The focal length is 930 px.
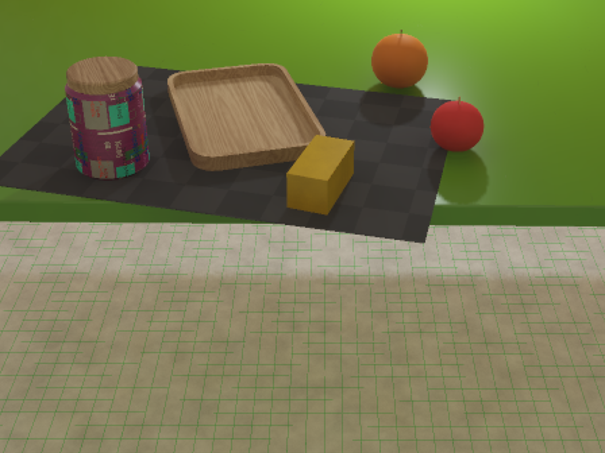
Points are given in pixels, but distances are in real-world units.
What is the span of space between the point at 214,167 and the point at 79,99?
18.0cm

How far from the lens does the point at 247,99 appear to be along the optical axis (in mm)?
1305

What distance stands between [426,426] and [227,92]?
0.894m

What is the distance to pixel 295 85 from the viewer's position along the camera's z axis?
51.30 inches

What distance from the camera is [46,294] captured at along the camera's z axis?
7.419 feet

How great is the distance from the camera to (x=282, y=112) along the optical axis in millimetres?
1269

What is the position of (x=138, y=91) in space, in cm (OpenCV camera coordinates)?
(-19.0, -15.8, 108.7)

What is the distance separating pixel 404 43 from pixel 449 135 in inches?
8.32

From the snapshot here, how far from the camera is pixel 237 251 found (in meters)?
2.405

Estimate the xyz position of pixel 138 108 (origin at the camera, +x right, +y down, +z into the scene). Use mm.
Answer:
(-192, -138, 1096)

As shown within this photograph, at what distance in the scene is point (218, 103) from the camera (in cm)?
129.4

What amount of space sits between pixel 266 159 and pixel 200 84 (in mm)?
251

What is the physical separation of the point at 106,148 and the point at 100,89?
0.074 metres

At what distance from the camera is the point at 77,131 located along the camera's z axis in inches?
43.06

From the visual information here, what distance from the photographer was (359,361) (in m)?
2.051

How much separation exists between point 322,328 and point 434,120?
1.058 m

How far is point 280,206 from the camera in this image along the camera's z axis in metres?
1.073

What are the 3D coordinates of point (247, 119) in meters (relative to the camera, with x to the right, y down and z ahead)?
(-0.074, -0.144, 1.252)
